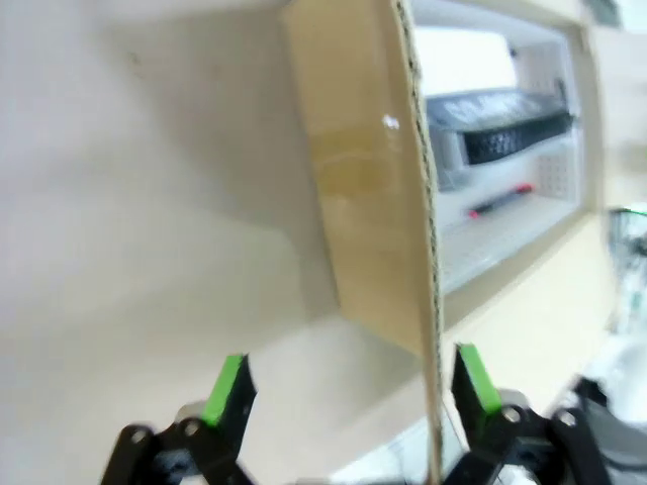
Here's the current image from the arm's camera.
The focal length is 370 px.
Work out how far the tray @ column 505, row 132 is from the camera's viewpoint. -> I'd estimate 25.0 centimetres.
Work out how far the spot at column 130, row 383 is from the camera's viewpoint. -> I'd estimate 23.3 centimetres.
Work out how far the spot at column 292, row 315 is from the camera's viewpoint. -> I'd estimate 29.5 centimetres.
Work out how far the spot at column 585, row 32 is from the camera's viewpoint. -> I'd estimate 30.3 centimetres.
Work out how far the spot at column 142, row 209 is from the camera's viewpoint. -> I'd estimate 22.0 centimetres.
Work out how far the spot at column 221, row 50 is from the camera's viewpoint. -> I'd estimate 22.4 centimetres.
